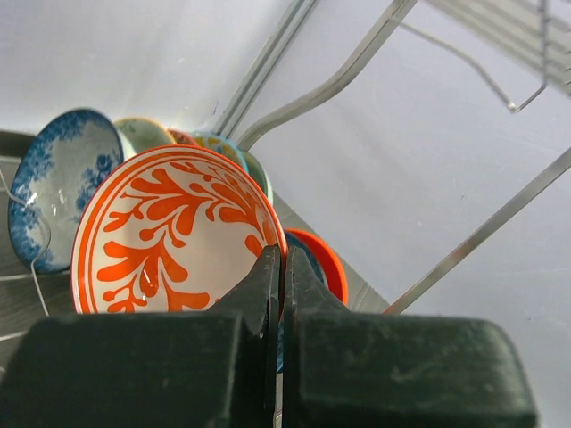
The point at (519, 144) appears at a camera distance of 53.9 cm.
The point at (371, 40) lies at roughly 32.7 cm from the camera.
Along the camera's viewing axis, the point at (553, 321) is 56.8 cm out.
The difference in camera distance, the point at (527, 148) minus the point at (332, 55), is -9.2 cm.
